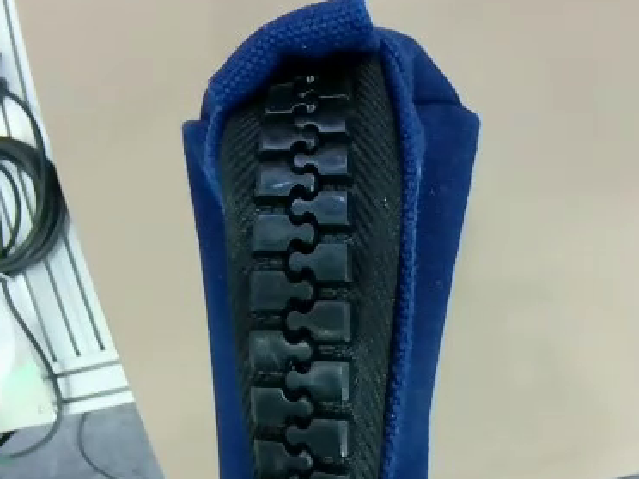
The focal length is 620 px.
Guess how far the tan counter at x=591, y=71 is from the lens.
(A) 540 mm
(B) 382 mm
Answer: B
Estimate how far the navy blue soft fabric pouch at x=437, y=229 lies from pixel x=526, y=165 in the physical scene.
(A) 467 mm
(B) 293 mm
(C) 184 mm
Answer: B
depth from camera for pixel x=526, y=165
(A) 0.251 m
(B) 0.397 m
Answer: B
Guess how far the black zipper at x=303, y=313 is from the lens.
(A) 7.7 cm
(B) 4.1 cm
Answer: A
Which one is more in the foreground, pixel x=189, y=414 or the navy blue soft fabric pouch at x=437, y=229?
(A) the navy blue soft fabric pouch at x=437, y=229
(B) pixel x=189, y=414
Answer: A
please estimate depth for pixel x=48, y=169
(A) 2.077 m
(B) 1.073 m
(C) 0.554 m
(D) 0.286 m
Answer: C
